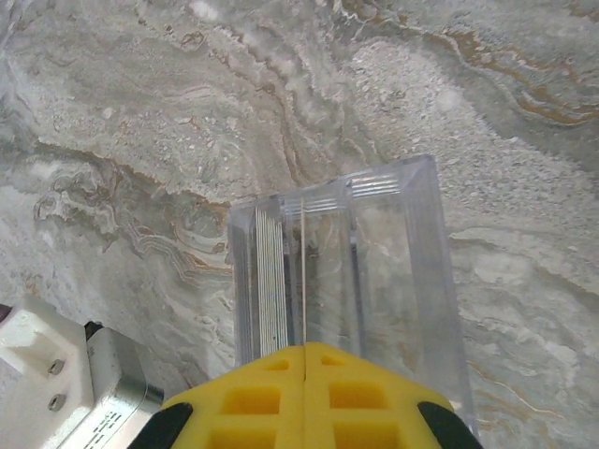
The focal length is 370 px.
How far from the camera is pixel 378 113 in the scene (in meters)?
0.210

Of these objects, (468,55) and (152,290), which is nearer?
(468,55)

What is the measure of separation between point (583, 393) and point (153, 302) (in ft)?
0.792

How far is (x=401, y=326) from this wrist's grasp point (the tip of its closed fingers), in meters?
0.106

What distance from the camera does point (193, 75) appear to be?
0.891ft

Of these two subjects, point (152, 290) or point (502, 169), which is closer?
point (502, 169)

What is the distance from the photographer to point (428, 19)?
8.22 inches

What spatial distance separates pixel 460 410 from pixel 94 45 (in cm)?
39.2

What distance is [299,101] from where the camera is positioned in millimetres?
232

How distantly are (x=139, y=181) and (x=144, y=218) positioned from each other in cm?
2.9

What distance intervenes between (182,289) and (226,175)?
8.1cm

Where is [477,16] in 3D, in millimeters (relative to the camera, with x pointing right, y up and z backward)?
(97, 114, -198)

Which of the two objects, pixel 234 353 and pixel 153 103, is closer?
pixel 234 353

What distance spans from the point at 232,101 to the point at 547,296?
21.7cm

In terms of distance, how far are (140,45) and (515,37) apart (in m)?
0.273

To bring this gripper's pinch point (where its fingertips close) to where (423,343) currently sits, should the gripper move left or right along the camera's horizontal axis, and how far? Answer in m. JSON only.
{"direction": "right", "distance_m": 0.060}

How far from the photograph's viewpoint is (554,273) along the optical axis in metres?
0.164

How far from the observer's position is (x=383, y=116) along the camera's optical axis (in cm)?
20.9

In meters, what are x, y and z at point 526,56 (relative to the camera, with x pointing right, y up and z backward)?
(0.116, 0.086, -0.185)

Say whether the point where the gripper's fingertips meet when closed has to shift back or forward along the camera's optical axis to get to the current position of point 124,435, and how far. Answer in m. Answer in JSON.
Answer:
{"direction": "forward", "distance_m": 0.042}

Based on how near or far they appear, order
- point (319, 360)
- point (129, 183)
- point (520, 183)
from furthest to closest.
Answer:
point (129, 183) → point (520, 183) → point (319, 360)

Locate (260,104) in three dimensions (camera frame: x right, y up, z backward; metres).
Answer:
(-0.027, 0.080, -0.243)

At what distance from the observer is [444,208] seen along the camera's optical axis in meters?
0.188

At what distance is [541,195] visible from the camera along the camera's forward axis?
17.2cm

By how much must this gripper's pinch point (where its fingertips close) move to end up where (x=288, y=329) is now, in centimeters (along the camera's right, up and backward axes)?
(-0.8, -2.3, -11.2)

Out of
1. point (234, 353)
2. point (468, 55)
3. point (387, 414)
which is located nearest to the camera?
point (387, 414)

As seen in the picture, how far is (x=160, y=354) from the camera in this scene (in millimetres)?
240
